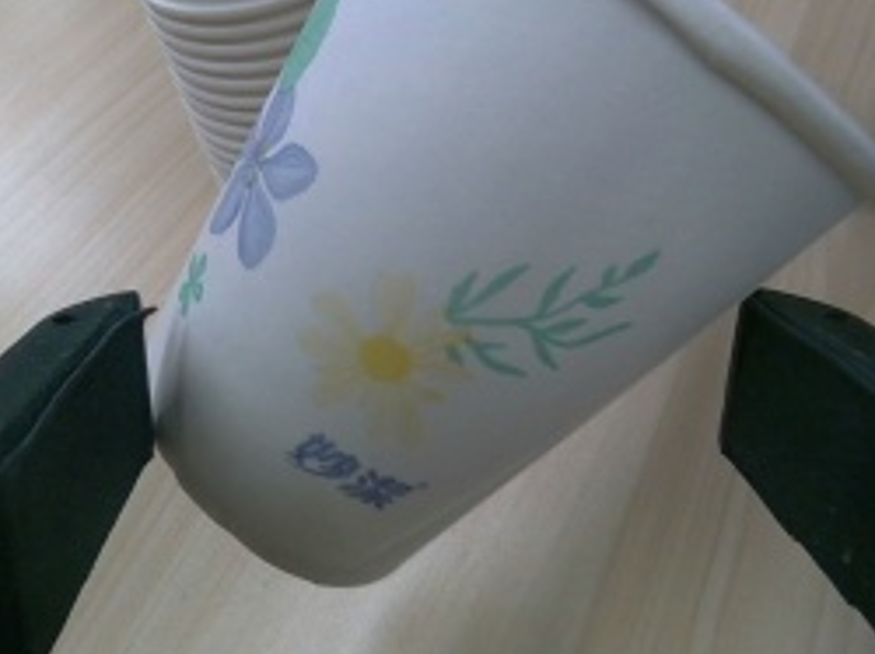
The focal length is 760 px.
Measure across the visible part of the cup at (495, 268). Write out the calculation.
Actual span ≈ 6.1 cm
Endpoints: (310, 19), (600, 409)
Span in the image = √((600 - 310)² + (409 - 19)²) = 486 px
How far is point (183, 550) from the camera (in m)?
0.205
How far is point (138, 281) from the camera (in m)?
0.271
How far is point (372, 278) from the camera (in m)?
0.077
